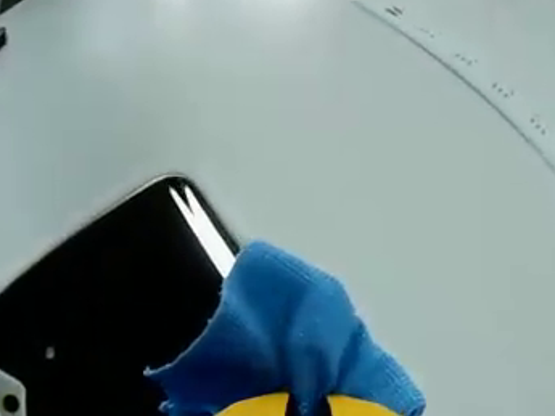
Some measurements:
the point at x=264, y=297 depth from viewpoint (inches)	4.6
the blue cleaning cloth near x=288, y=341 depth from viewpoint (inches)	4.3
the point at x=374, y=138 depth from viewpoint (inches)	7.6
